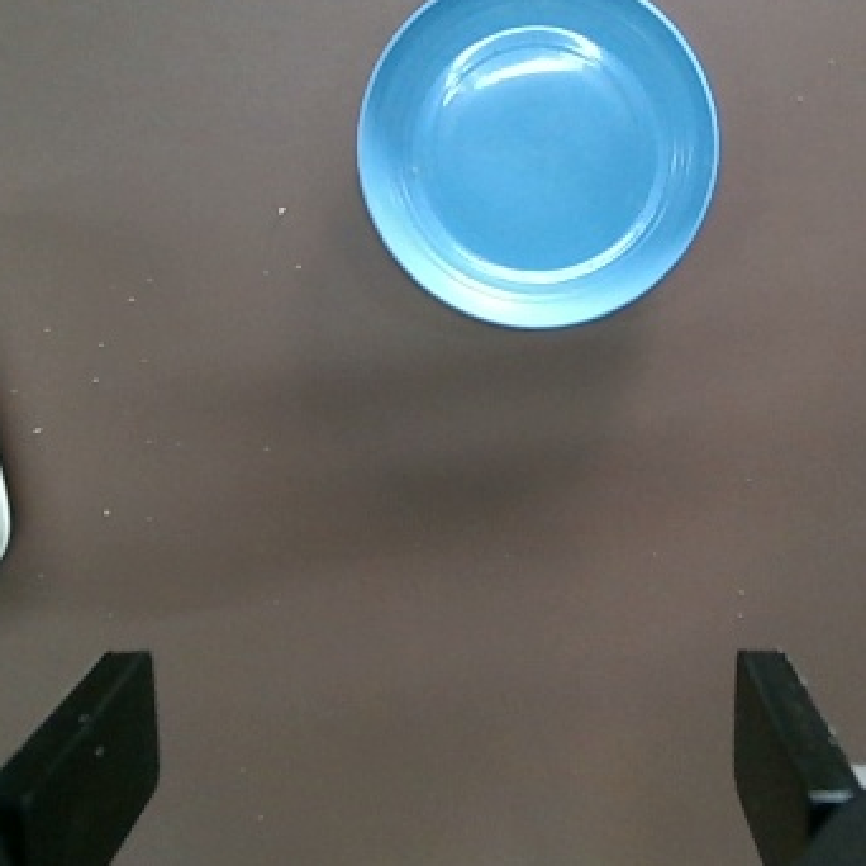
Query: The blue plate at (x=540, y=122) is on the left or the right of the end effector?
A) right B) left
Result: A) right
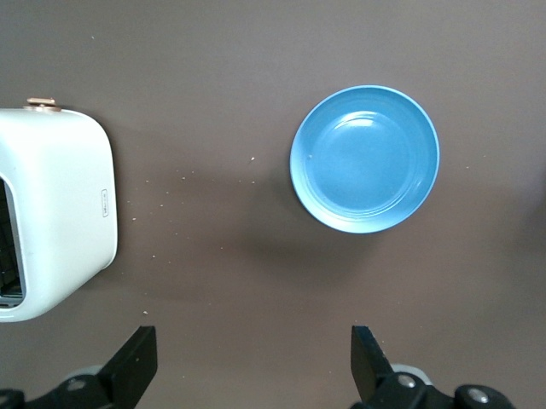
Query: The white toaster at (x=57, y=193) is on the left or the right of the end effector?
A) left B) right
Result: A) left
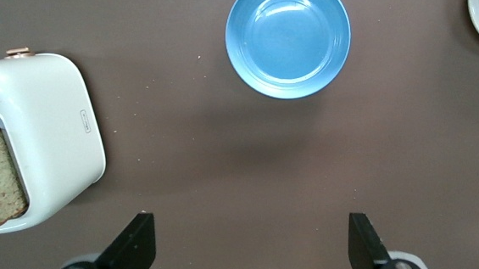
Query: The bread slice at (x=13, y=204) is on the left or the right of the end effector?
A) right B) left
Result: B) left
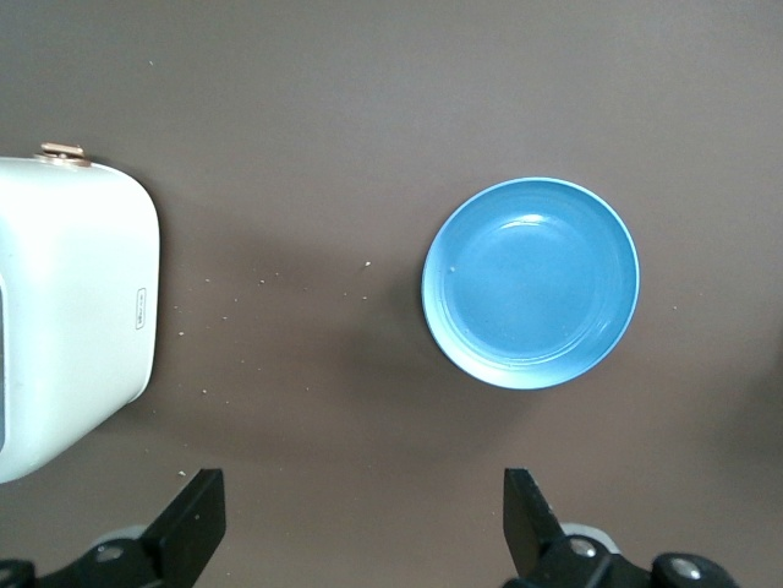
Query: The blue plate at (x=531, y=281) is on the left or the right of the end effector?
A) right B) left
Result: A) right
